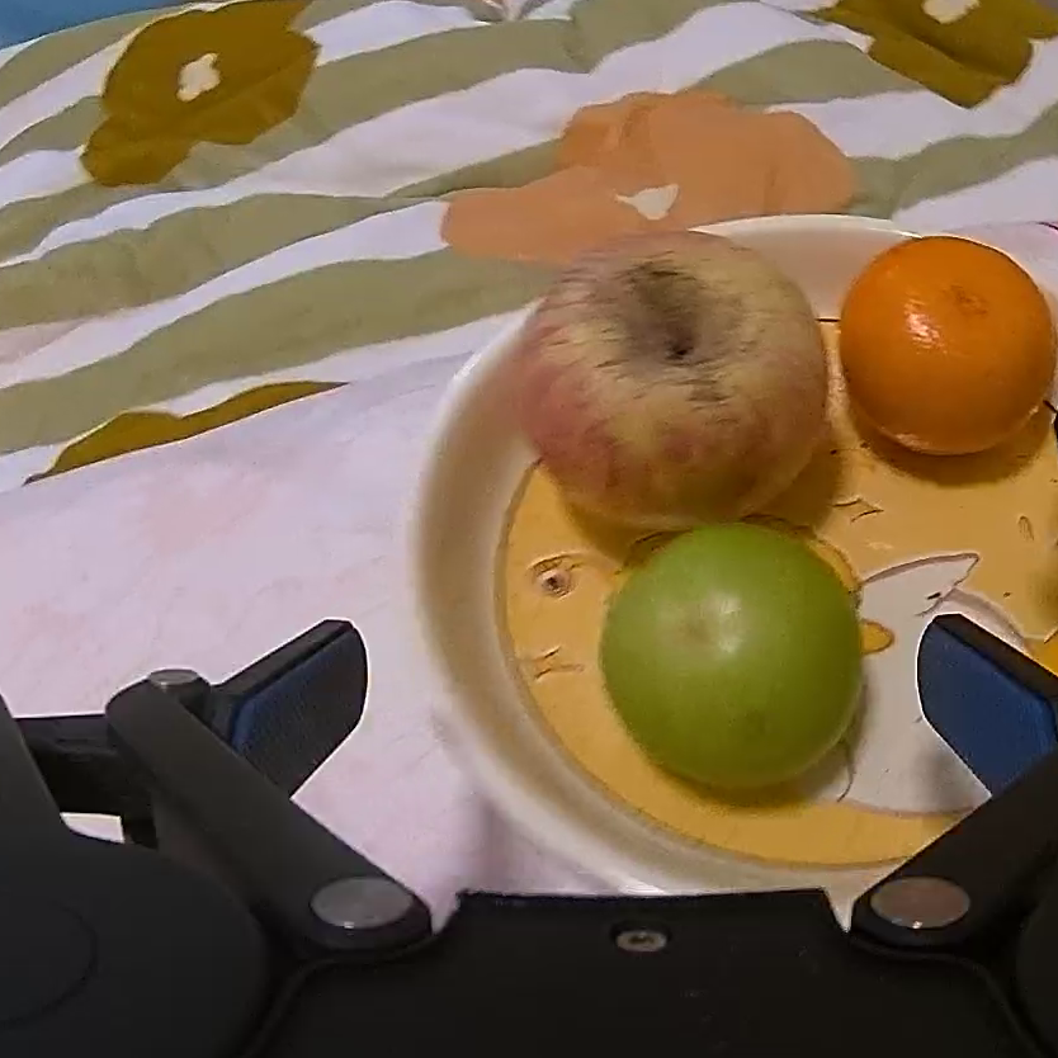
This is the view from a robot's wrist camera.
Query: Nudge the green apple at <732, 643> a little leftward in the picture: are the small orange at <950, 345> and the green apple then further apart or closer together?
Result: further apart
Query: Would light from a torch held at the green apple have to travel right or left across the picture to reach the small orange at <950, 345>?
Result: right
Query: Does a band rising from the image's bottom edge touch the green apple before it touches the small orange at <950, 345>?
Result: yes
